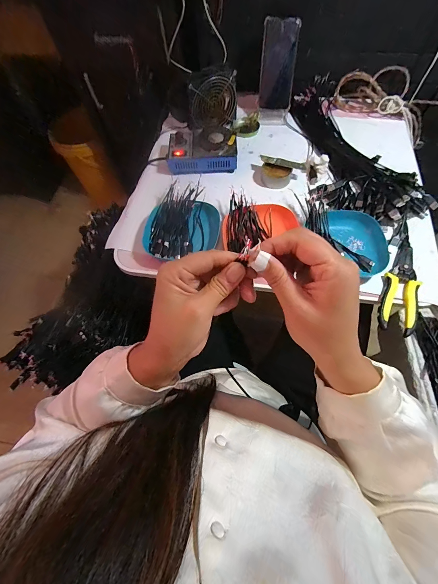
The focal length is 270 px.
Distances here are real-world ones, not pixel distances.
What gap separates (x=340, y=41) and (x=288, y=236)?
0.701 m

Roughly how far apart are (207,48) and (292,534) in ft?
2.921

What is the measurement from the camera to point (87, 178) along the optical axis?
1125 millimetres

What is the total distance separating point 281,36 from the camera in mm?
594

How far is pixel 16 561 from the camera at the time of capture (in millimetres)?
169

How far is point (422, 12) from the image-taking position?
55.2cm

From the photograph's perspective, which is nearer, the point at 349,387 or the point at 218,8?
the point at 349,387

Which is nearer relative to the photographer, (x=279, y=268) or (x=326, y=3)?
(x=279, y=268)

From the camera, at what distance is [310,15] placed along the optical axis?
599mm

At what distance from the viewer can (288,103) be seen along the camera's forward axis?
0.671 meters

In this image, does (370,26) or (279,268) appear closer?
(279,268)

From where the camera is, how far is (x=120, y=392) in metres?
0.270

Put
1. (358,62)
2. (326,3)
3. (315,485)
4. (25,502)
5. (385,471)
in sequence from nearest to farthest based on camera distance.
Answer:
1. (25,502)
2. (315,485)
3. (385,471)
4. (326,3)
5. (358,62)

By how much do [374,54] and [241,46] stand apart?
0.308m

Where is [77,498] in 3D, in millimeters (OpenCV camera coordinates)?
(-107, 155, 206)

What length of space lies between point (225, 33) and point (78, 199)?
3.238 feet

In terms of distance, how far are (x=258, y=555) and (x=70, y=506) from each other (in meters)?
0.141

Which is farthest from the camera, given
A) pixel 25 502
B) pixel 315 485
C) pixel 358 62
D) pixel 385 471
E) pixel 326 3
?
pixel 358 62

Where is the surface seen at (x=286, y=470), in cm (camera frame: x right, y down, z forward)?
(6.2, 16.4, 25.1)

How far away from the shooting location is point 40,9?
0.686 meters

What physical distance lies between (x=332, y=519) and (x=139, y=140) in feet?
3.267

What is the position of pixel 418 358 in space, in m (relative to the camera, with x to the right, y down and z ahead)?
(0.409, 0.137, 0.561)

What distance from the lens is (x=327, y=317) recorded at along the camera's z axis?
216 mm
